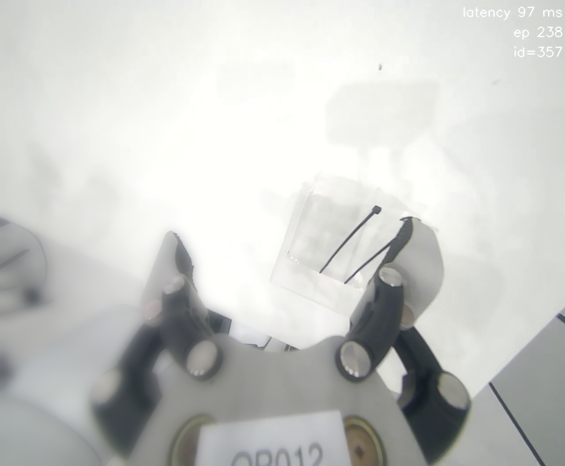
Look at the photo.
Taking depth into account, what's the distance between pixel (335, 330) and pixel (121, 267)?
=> Around 310 millimeters
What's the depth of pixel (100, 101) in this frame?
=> Around 210 millimeters
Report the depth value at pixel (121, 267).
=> Around 289 millimeters
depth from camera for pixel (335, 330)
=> Around 225 millimeters
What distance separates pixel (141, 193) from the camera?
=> Around 235 millimeters
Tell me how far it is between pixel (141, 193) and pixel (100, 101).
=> Around 102 millimeters
